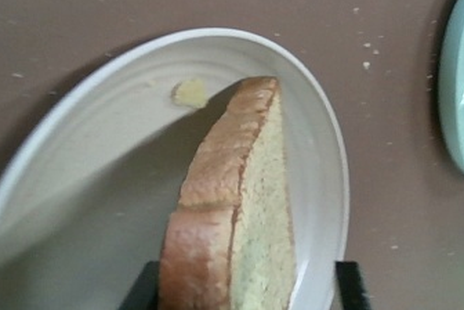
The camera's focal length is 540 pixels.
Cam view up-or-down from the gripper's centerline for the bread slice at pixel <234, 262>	up
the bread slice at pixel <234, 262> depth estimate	14 cm
